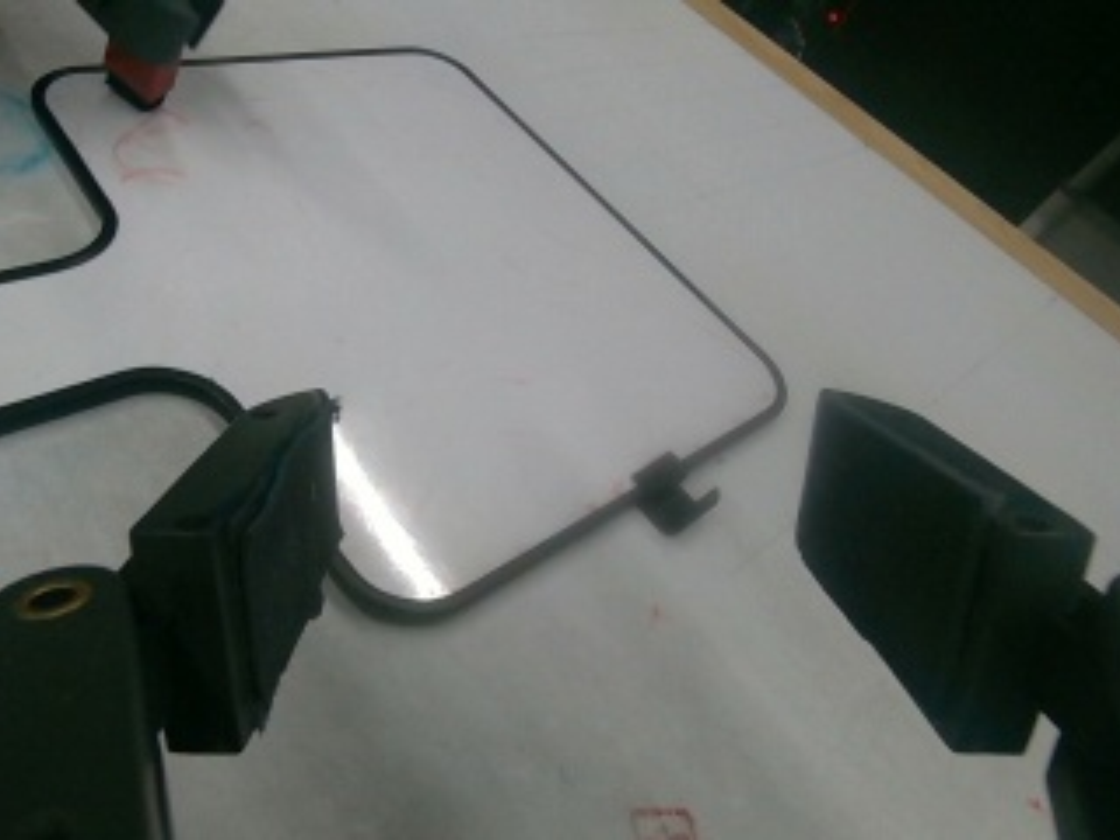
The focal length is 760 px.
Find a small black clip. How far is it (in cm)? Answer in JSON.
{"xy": [677, 495], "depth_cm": 20.3}
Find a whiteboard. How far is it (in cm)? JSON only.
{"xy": [383, 264], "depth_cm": 22.1}
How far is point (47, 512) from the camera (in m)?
0.149
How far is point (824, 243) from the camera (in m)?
0.321
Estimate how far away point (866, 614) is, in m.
0.088
